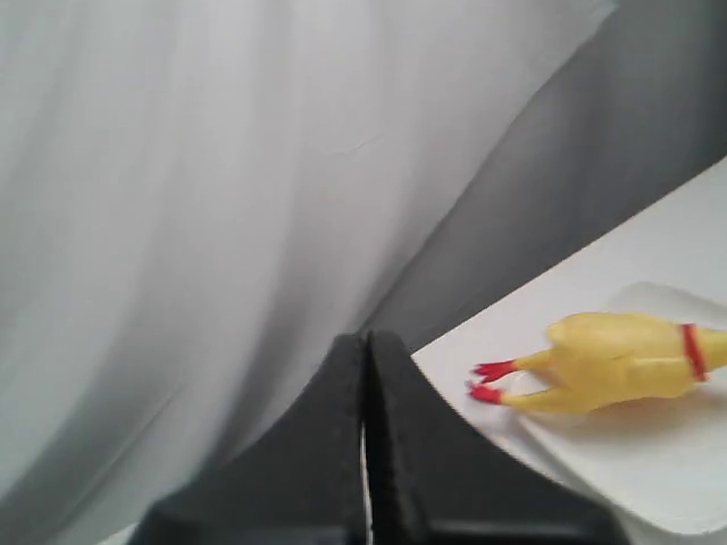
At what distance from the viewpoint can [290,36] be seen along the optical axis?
76.9cm

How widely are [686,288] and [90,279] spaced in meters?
0.77

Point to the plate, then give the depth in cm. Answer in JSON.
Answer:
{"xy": [648, 466], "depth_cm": 49.1}

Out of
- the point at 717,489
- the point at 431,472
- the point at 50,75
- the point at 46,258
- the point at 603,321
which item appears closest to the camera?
the point at 431,472

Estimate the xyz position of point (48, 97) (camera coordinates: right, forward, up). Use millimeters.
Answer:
(-393, 709, 189)

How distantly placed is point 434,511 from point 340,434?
0.02 meters

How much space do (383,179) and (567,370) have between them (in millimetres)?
455

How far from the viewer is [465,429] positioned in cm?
7.9

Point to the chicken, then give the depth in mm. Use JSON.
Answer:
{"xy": [619, 357], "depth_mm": 493}

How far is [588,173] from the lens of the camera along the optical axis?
39.44 inches

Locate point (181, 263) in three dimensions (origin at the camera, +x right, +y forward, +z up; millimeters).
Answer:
(-268, 835, -25)

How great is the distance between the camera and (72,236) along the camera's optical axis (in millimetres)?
778

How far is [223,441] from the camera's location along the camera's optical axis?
98.6cm

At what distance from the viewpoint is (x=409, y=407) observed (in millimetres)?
84

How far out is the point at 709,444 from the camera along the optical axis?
47.8 centimetres

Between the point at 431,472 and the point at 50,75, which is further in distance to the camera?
the point at 50,75

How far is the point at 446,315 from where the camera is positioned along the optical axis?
1.03m

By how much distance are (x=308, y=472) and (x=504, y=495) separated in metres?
0.02

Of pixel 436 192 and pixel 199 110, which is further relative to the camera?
pixel 436 192
